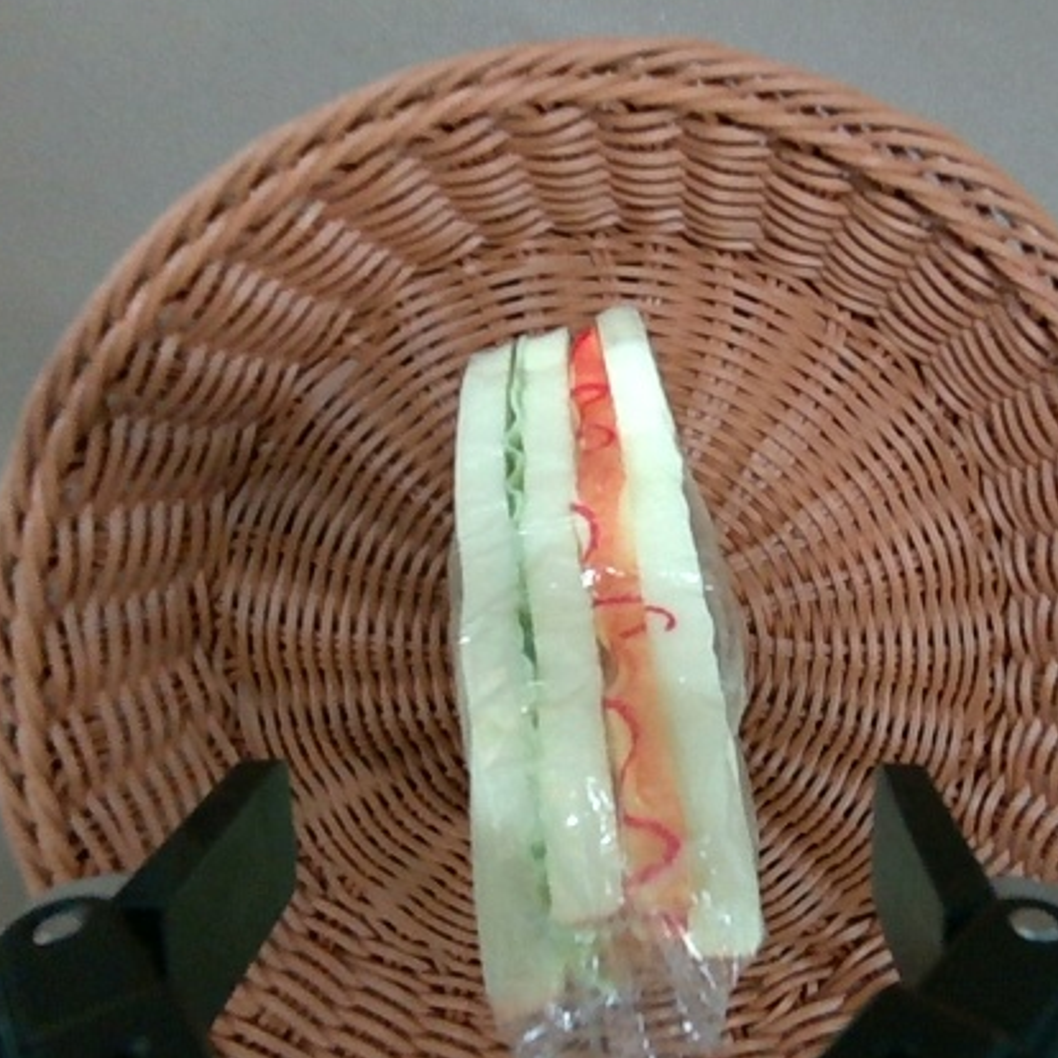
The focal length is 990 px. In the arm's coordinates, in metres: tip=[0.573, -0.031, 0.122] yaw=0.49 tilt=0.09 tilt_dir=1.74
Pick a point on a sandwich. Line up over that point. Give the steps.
Sandwich: pixel (596, 683)
Going straight down, the gripper lands at: (592, 758)
Offset right in the image ≈ 0.001 m
Offset up in the image ≈ 0.011 m
Image right, in the arm's axes = (cos(yaw), sin(yaw)) = (cos(0.49), sin(0.49)) = (0.882, 0.471)
Image up, in the arm's axes = (-sin(yaw), cos(yaw)) = (-0.471, 0.882)
Move = offset right × image right + offset up × image up = 0.001 × (0.882, 0.471) + 0.011 × (-0.471, 0.882) = (-0.004, 0.010) m
Target = tip + move = (0.573, -0.031) + (-0.004, 0.010) = (0.569, -0.021) m
Distance to move = √((-0.004)² + 0.010²) = 0.011 m
Lined up already (within 0.02 m)? 0.011 < 0.02, so yes
